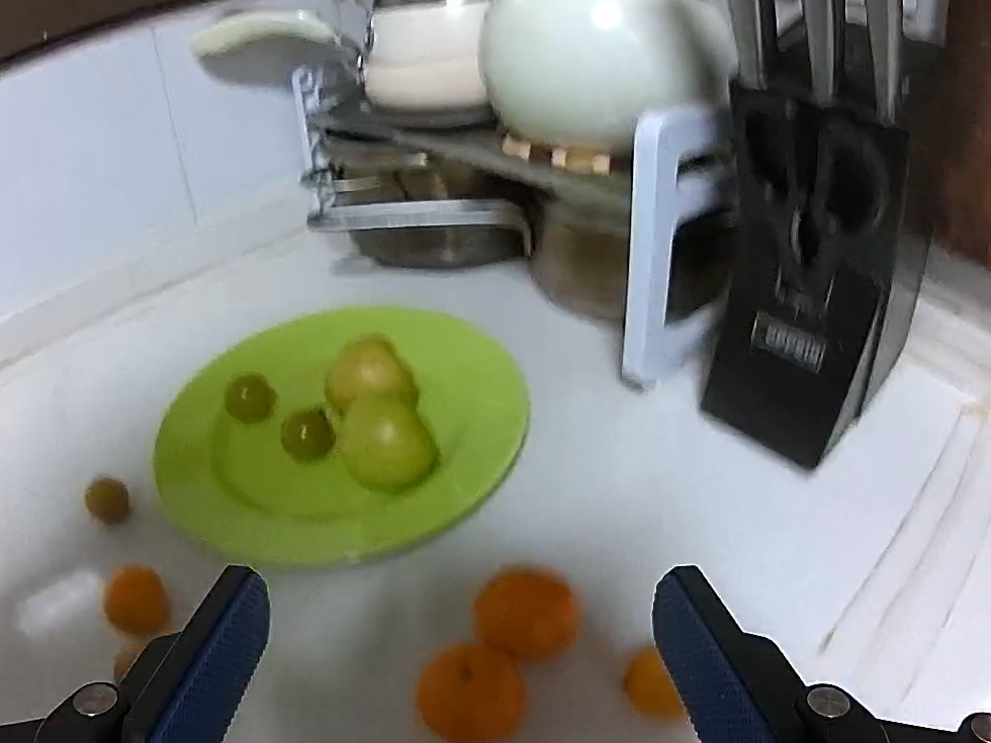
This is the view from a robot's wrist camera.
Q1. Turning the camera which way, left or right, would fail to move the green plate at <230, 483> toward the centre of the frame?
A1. right

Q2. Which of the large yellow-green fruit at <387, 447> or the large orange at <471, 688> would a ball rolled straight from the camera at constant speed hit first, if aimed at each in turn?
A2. the large orange

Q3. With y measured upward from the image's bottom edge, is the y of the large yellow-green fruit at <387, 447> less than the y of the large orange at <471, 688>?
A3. no

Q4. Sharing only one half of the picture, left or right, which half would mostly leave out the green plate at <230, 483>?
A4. right

